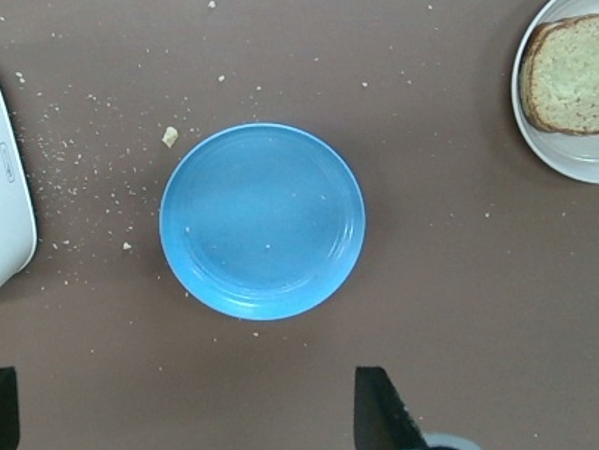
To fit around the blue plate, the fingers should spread 0.195 meters.
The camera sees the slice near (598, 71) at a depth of 0.515 meters.
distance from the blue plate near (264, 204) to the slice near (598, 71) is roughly 0.328 meters
